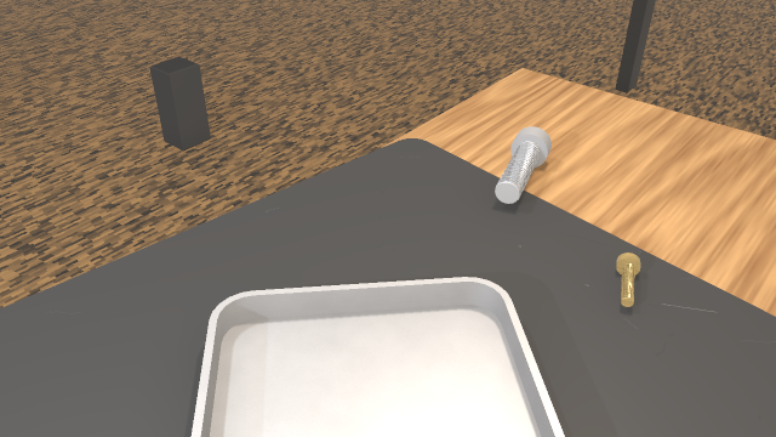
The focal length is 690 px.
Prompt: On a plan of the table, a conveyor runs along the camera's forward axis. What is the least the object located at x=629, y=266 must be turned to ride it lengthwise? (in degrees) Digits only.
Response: 17

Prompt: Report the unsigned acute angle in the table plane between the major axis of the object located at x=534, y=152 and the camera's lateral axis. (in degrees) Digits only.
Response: 67

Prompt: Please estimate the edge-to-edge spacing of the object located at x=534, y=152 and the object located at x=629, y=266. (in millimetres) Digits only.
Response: 88

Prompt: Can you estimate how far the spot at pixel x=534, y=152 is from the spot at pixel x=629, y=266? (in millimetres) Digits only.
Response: 140

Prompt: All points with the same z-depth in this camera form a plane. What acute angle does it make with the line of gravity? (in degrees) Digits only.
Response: 34

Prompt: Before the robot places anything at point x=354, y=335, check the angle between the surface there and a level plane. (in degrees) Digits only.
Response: 0

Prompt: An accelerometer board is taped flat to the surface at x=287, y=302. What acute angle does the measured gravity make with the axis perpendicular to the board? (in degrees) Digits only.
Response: 90

